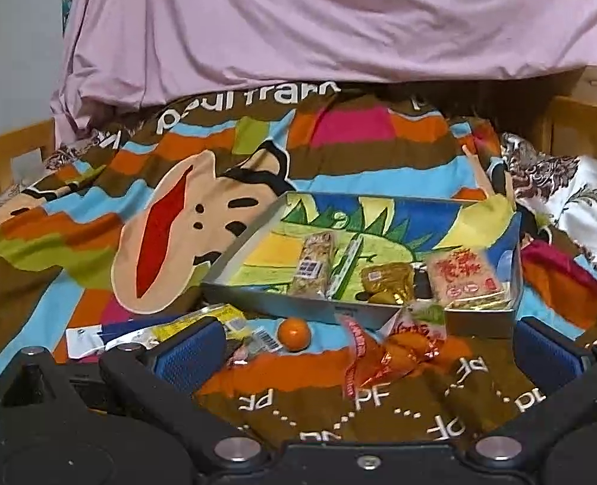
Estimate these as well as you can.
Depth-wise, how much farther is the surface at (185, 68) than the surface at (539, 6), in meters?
0.275 meters

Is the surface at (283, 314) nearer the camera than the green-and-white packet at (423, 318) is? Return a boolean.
false

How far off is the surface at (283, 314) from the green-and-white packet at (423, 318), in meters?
0.153 meters

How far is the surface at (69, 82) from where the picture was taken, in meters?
0.903 meters

